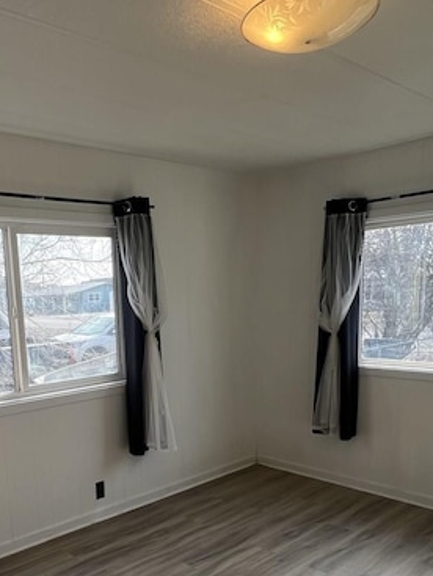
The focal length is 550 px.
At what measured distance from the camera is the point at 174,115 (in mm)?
3128

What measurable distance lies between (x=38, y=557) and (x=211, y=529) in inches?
44.8

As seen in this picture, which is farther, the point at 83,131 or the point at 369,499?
the point at 369,499

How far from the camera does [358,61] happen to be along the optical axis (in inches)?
104

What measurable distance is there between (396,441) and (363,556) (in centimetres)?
111

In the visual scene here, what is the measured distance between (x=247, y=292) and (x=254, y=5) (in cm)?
306

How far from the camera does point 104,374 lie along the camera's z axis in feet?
12.1

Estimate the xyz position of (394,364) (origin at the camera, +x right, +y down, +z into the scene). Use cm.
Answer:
(124, 60, 413)

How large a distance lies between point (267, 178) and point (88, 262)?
1864 mm

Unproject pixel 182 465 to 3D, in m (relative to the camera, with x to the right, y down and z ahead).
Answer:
(-0.27, 1.43, 4.19)

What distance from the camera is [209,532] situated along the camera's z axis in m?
3.38

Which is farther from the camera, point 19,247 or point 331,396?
point 331,396

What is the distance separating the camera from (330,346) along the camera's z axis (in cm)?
427

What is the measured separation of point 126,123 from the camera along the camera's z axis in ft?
10.5

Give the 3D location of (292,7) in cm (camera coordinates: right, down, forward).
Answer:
(20, -80, 190)

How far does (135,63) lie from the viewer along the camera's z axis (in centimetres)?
241

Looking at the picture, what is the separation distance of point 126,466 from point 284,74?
8.51ft

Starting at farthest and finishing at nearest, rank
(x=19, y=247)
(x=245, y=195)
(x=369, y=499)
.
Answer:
(x=245, y=195) > (x=369, y=499) > (x=19, y=247)

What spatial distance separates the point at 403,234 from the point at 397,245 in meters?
0.08

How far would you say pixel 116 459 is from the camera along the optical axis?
3680mm

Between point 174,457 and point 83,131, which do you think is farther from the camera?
point 174,457

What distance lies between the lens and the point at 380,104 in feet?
10.6

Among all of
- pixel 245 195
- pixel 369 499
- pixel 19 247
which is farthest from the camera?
pixel 245 195
